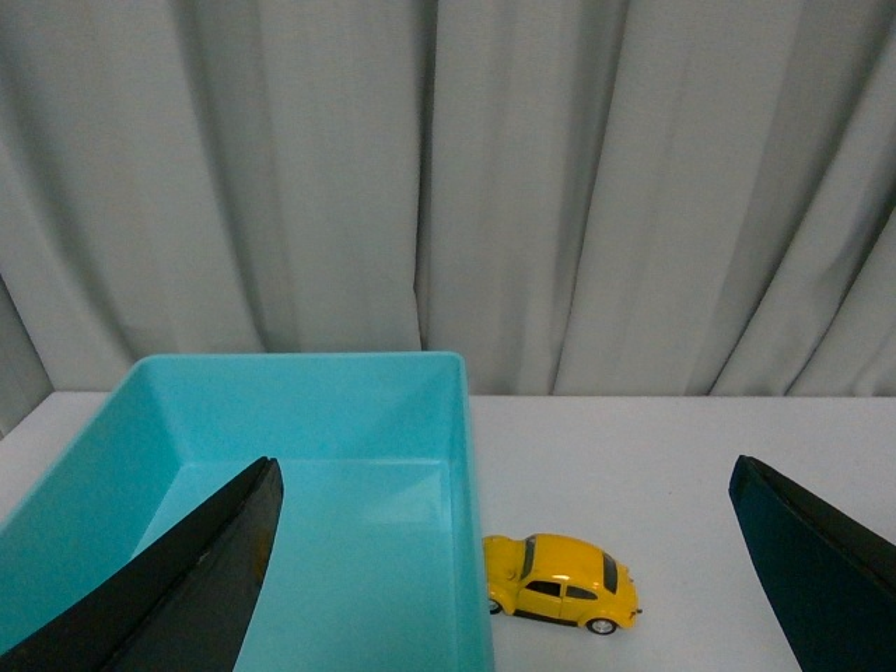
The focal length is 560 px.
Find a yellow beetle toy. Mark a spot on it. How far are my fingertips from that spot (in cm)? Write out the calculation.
Where the fingertips would meet: at (496, 461), depth ≈ 10.2 cm
Yellow beetle toy: at (560, 583), depth ≈ 32.5 cm
Forward = object depth − fingertip depth = 32.5 − 10.2 = 22.3 cm
Right of the fingertips ≈ 5.7 cm
Down from the fingertips ≈ 11.8 cm
Distance = √(forward² + right² + down²) = √(22.3² + 5.7² + 11.8²) = 25.9 cm
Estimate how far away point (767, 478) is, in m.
0.09
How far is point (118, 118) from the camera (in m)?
0.39
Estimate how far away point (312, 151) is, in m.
0.40
